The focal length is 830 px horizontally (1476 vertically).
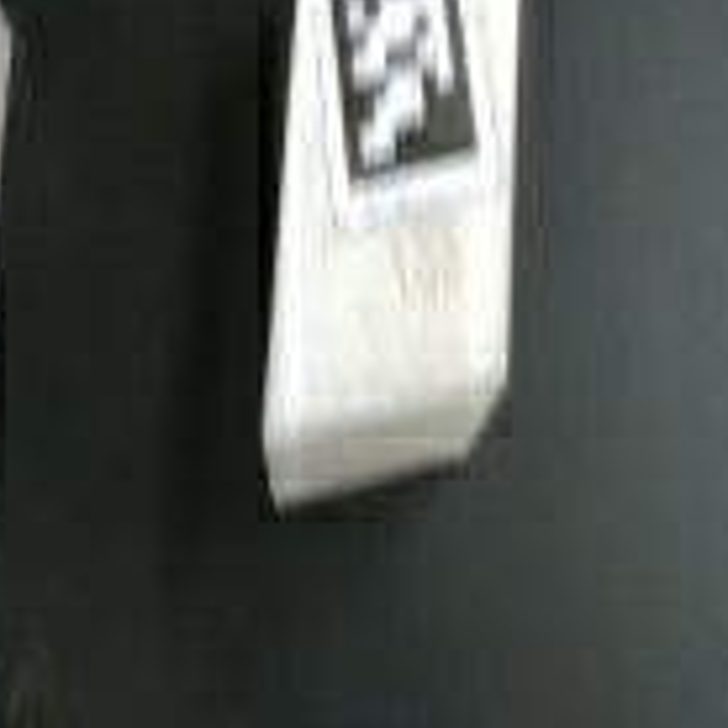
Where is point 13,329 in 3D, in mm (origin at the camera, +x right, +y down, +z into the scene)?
(-64, -4, 152)

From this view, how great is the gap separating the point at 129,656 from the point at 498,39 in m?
0.086

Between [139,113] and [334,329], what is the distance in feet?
0.198

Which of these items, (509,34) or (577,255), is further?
(577,255)

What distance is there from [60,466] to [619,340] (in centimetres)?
10.4

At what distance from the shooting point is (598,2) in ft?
0.553

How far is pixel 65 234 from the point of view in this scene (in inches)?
6.09

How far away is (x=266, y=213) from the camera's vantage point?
0.158 metres

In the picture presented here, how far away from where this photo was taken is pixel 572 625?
15.1cm

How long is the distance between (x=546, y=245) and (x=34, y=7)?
0.103 meters

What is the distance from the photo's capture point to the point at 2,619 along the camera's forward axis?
5.71 inches

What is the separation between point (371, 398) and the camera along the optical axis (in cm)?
11.9

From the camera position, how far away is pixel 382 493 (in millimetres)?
152

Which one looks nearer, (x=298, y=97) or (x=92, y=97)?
(x=298, y=97)

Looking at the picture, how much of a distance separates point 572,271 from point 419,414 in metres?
0.052

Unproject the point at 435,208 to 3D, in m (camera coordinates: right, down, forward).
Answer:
(0.011, -0.013, 0.123)

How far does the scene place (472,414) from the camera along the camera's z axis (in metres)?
0.127

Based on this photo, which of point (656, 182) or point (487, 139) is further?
point (656, 182)

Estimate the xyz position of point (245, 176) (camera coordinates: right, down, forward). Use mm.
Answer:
(-23, -20, 159)

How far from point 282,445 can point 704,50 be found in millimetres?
103

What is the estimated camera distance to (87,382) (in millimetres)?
151
